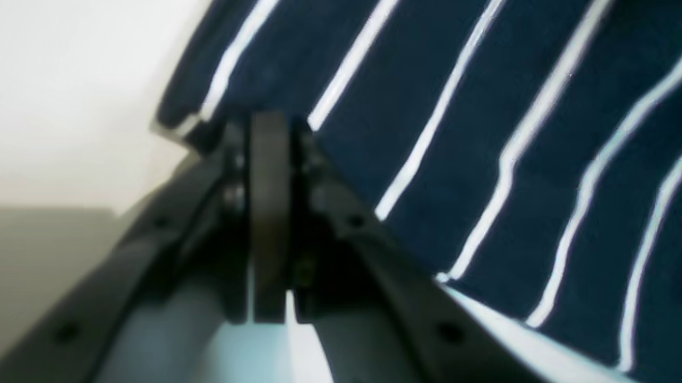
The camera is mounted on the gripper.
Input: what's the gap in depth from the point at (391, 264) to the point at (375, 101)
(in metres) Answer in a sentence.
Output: I'd say 0.066 m.
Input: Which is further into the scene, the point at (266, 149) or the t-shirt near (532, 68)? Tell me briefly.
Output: The t-shirt near (532, 68), by depth.
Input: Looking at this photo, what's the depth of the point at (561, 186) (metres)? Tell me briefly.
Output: Maybe 0.162 m.
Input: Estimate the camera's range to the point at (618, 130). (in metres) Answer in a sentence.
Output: It's about 0.167 m away.
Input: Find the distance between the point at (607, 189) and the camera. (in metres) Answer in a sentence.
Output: The depth is 0.168 m.
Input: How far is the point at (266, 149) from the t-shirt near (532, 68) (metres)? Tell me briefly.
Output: Estimated: 0.095 m.
